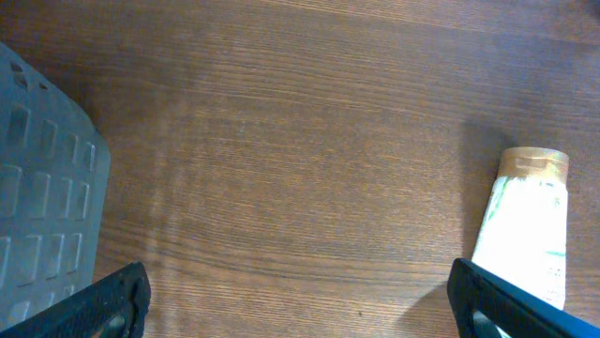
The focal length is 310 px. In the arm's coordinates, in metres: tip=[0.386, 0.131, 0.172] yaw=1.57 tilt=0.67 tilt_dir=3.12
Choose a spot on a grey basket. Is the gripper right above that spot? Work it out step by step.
Grey basket: at (54, 156)
Going straight down, the gripper lands at: (296, 250)
Gap right in the picture ≈ -0.161 m
Gap up in the picture ≈ 0.063 m
Picture right, in the arm's axes = (cos(yaw), sin(yaw)) = (cos(1.57), sin(1.57)) = (0.001, 1.000)
Picture up, in the arm's axes = (-sin(yaw), cos(yaw)) = (-1.000, 0.001)
Move = gap right · picture right + gap up · picture up = -0.161 · (0.001, 1.000) + 0.063 · (-1.000, 0.001) = (-0.063, -0.161) m
Target = tip + move = (0.386, 0.131) + (-0.063, -0.161) = (0.323, -0.030) m
Length of the move = √((-0.063)² + (-0.161)²) = 0.173 m
Lined up (within 0.02 m)? 0.173 ≥ 0.02, so no
